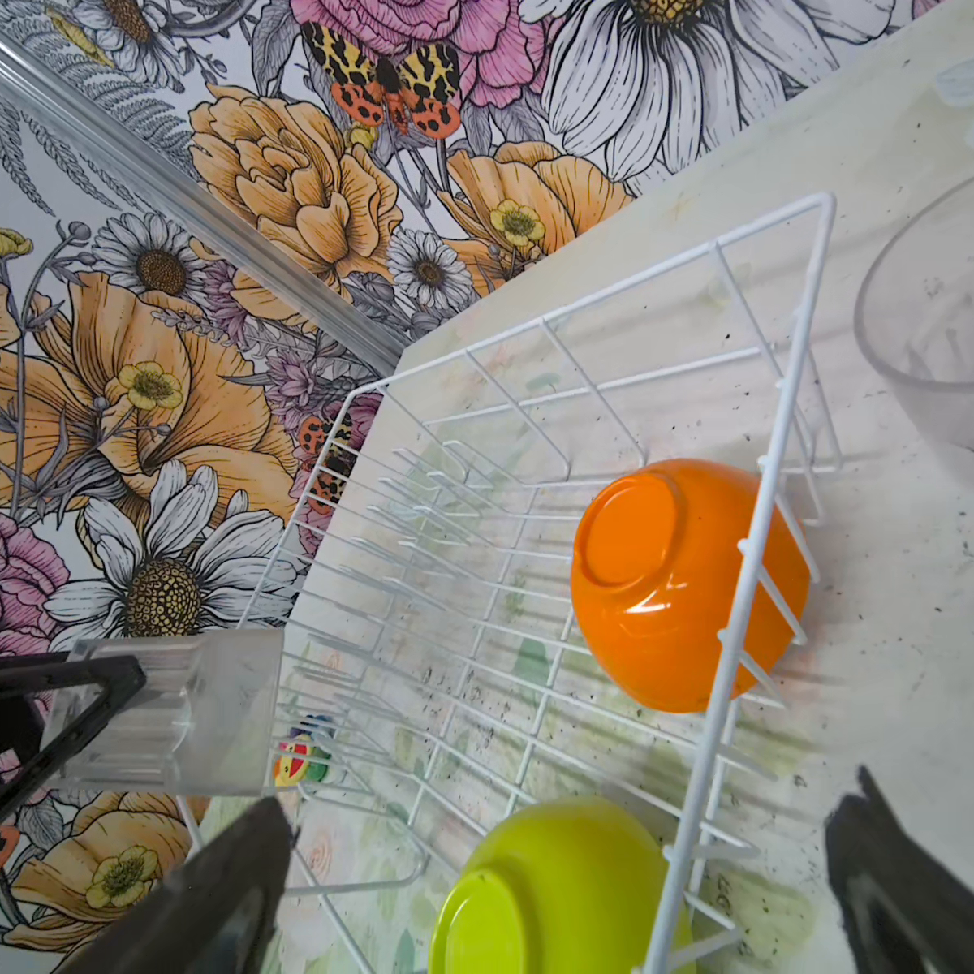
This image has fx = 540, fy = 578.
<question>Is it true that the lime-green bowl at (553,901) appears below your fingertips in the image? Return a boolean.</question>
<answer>True</answer>
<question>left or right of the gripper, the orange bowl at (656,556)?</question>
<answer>Right</answer>
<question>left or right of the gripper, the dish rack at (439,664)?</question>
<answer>Left</answer>
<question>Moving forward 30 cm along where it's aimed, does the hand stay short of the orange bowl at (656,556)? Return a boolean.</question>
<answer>False</answer>
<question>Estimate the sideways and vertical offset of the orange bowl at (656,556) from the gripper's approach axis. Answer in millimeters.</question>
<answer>43 mm right, then 26 mm down</answer>
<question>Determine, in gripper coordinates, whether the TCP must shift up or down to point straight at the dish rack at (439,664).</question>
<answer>Down</answer>
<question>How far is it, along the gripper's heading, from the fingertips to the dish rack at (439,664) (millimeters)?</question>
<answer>279 mm</answer>
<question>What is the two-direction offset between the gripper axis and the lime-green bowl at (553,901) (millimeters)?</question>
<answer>1 mm right, then 112 mm down</answer>
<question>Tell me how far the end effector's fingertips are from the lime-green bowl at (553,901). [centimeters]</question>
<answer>12.4 cm</answer>
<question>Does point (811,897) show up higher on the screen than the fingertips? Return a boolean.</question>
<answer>False</answer>
